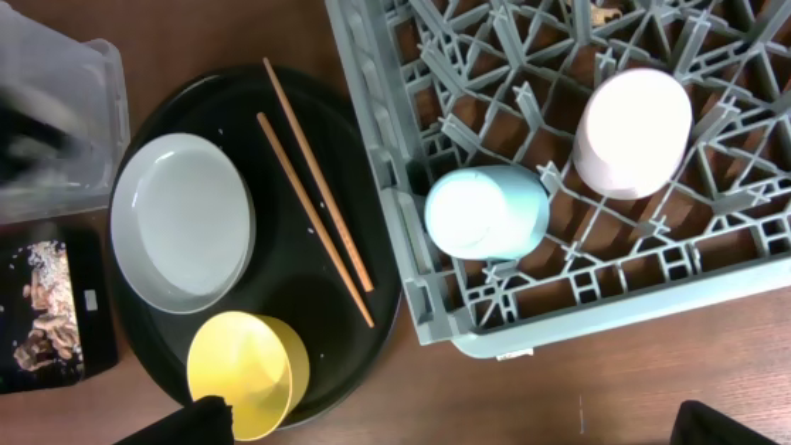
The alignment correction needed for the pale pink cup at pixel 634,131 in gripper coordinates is 10.4 cm right and 2.7 cm up.
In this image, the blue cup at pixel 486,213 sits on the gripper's right.
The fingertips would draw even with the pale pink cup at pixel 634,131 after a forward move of 19.4 cm.
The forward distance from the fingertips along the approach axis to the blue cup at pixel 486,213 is 20.1 cm.
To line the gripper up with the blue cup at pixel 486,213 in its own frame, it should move 2.2 cm right and 2.5 cm down.
